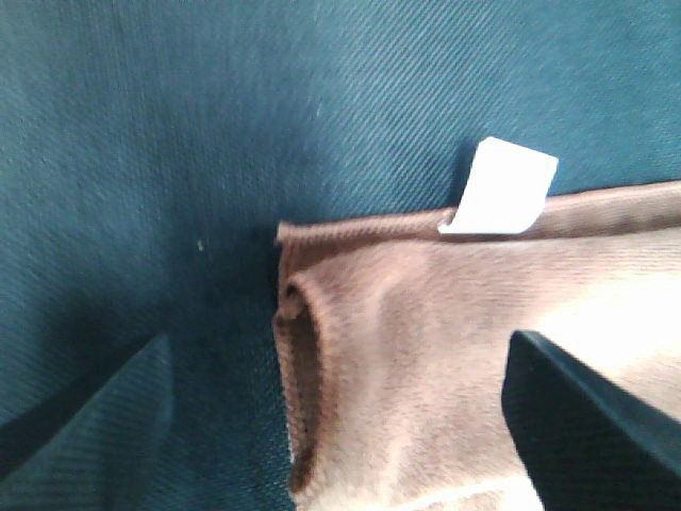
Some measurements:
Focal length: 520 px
- Up or down in image to aim the gripper at the small white tag: up
- sideways move to the small white tag: 57 mm to the right
- the small white tag offset from fingertips along pointing direction: 66 mm
